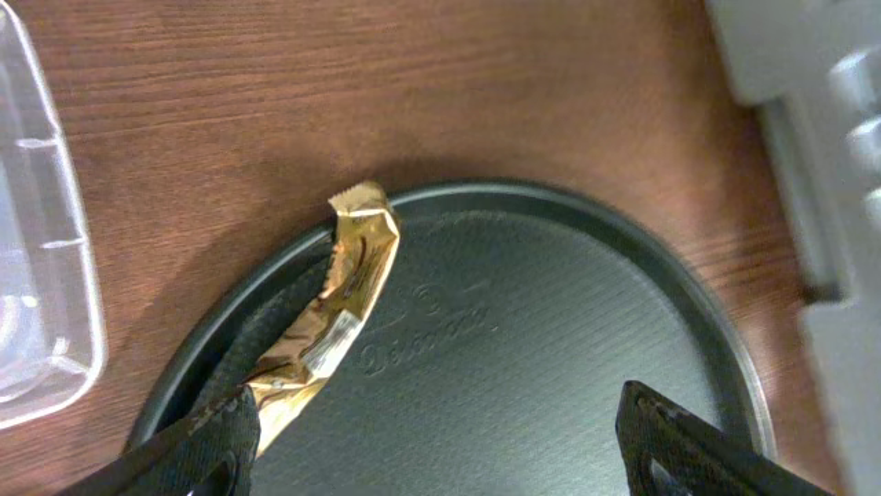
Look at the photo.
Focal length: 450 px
Which side of the gold-brown wrapper do I nudge, left or right, so it ends up farther from the middle of the image?
Right
In an image editor, if I drag the gold-brown wrapper horizontally until it overlaps the gripper, which direction, right or left, do I drag?
Right
